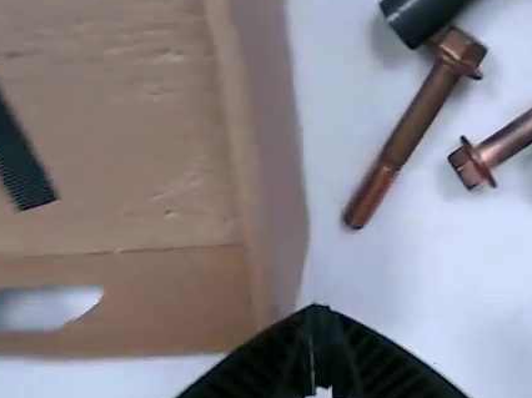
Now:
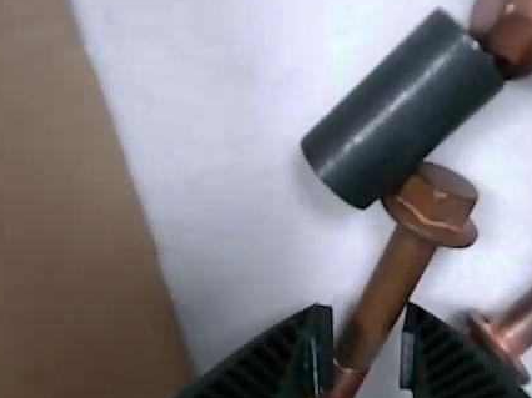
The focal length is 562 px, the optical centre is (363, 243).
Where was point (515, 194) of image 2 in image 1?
[509, 60]
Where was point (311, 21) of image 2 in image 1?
out of view
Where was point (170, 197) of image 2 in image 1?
[294, 30]
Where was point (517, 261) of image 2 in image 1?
[506, 111]
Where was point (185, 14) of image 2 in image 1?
out of view
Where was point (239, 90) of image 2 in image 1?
out of view
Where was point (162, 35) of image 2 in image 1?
out of view
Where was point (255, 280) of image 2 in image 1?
[335, 97]
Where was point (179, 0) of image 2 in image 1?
out of view
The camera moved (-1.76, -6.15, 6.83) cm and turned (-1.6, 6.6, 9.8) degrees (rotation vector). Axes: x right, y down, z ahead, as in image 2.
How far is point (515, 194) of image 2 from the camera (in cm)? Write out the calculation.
Same point in image 1: (509, 60)
Lens distortion: small
Corrected for the turn = (509, 60) rotated by (1.6, -6.6, -9.8) degrees = (409, 30)
Disparity in y = 30 − 194 = -164 px
Pixels from centre = 30 − 243 = -213 px
Depth = (focal length × move down − pixels from centre × move ahead) / disparity = (562 × (-6.15) − (-213) × 6.83) / (-164) = (-3456.3 − (-1454.79)) / (-164) = -2001.51 / (-164) = 12.2 cm
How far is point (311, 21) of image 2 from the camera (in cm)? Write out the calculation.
Same point in image 1: out of view, so can't triangulate
Depth by eye ≈ 10.4 cm
